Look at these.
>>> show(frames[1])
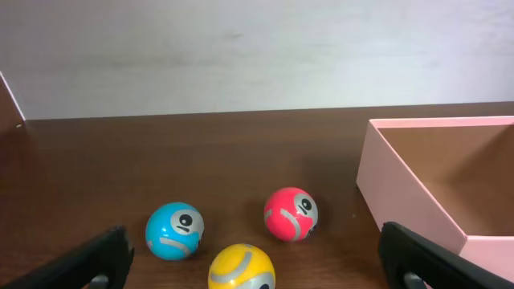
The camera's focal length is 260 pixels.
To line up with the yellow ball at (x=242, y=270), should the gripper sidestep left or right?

left

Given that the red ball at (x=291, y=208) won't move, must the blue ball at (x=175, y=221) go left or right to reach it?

right

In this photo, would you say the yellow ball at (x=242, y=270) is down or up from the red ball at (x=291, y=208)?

down

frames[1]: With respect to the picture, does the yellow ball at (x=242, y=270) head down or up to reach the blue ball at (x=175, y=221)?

up

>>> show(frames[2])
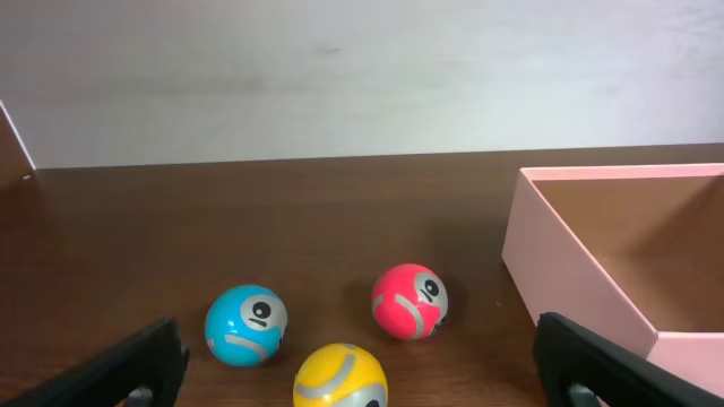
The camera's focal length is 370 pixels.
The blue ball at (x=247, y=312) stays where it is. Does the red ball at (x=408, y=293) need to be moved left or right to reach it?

left

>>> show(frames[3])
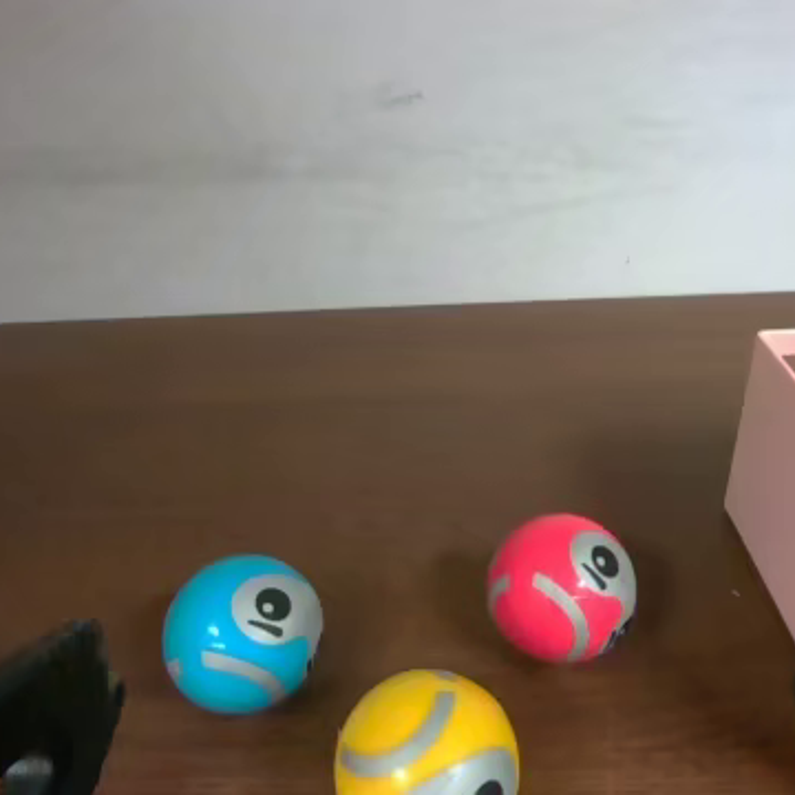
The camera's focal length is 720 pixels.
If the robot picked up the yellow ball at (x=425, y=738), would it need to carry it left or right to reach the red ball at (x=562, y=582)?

right

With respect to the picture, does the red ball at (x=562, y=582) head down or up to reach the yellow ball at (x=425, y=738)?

down

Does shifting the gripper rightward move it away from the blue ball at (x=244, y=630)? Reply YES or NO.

YES

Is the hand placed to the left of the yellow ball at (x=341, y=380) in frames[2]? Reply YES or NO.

NO

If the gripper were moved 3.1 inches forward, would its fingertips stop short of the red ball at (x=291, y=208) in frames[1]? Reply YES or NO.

YES

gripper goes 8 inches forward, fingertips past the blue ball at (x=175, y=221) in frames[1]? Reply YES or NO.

YES

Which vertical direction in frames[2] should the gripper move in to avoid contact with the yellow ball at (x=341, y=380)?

up

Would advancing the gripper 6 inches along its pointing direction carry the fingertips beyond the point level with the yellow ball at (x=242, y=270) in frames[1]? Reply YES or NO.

YES

